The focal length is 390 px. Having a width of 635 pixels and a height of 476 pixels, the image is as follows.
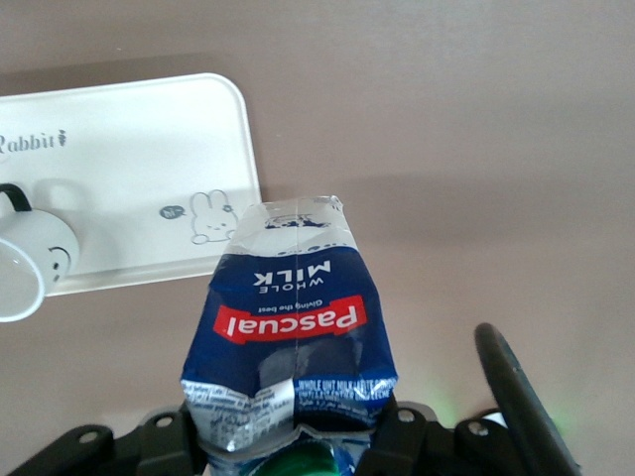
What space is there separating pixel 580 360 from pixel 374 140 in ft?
1.575

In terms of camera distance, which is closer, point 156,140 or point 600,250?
point 156,140

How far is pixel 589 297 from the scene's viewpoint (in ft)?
1.774

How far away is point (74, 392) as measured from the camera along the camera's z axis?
0.526 metres

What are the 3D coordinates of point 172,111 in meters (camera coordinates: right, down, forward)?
(-0.153, -0.133, 0.397)

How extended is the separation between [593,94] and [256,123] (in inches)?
14.98

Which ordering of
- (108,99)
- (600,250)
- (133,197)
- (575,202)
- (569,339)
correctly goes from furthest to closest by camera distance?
(569,339) → (600,250) → (575,202) → (133,197) → (108,99)

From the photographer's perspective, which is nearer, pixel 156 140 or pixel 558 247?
pixel 156 140

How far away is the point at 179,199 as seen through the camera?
43.3 cm

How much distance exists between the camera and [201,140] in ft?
1.346

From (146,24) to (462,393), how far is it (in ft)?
2.081

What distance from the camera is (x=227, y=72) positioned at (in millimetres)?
390

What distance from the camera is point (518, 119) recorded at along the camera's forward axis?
434 millimetres

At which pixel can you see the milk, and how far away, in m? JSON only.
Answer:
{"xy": [293, 321], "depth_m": 0.141}

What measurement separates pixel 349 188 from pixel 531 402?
35.9 centimetres

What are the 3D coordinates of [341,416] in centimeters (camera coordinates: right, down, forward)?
(0.7, 5.3, 11.4)

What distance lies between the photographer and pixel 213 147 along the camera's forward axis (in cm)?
41.4

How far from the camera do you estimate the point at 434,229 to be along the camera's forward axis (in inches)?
18.87
